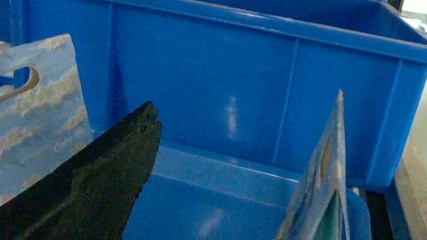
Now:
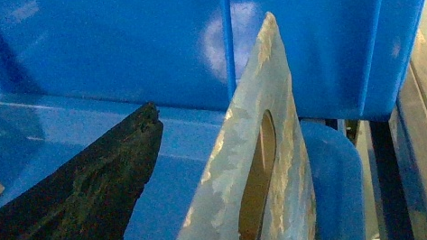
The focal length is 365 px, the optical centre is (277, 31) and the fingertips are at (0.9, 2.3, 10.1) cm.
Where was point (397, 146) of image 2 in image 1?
[392, 212]
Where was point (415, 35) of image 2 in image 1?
[408, 134]
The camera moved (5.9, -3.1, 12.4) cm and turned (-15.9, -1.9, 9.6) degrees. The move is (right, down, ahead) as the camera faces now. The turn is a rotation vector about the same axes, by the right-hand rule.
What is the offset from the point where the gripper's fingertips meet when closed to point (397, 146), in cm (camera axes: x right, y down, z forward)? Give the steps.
Match in image 1: (392, 212)
Lens distortion: small
Corrected for the turn = (392, 212) rotated by (15.9, 1.9, -9.6) degrees = (414, 80)
Shift in y = 80 - 146 = -66 px
Pixels from centre = 80 - 31 = 49 px
Depth = (focal length * move down - pixels from centre * move ahead) / shift = (365 * (-3.1) - 49 * 12.4) / (-66) = (-1131.5 - 607.6) / (-66) = -1739.1 / (-66) = 26.3 cm
Right of the camera = (x - centre x) * depth / focal length = (397 - 277) * 26.3 / 365 = 8.6 cm
Down from the camera = (y - centre y) * depth / focal length = (146 - 31) * 26.3 / 365 = 8.3 cm
From the fingertips = (right, down, depth) - fingertips = (8.6, 8.3, 26.3) - (0.9, 2.3, 10.1) = (7.7, 6.0, 16.2) cm
Would closing now pinch that exact spot? no
